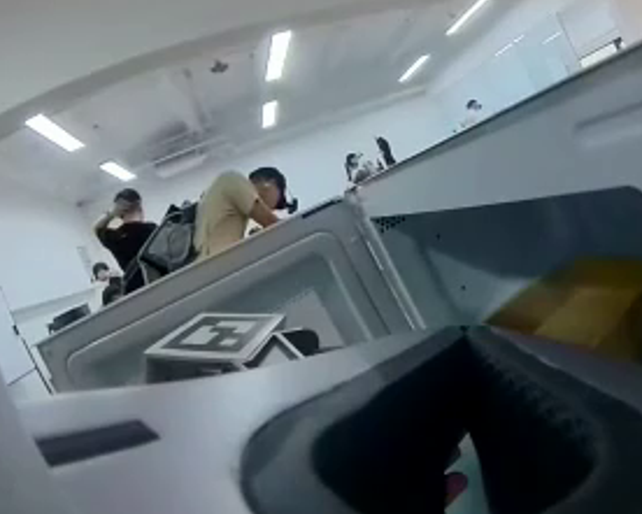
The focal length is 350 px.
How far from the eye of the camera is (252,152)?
6.035 meters

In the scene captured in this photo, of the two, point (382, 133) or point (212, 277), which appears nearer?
point (212, 277)

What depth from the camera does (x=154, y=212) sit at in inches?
240.01

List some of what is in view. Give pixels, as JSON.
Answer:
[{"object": "container", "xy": [585, 303]}]

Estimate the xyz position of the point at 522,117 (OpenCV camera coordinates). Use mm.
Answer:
(58, -40, 86)

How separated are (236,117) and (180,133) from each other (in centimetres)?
94.3

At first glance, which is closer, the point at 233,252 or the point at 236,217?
the point at 233,252

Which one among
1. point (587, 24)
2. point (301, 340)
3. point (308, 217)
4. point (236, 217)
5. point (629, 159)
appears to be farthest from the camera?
point (587, 24)

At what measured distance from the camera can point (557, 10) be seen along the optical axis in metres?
3.430

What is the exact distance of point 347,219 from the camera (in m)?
0.343

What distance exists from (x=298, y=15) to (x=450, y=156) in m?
2.399

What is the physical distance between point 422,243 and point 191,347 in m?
0.232

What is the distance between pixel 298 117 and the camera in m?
5.661

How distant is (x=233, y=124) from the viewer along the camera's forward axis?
5.747m

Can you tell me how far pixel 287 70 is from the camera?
4.499 meters

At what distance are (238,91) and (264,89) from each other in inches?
14.52

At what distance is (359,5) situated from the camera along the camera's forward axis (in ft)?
6.877

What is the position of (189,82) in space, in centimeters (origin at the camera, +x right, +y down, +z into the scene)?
(-179.3, -205.4, 431.5)
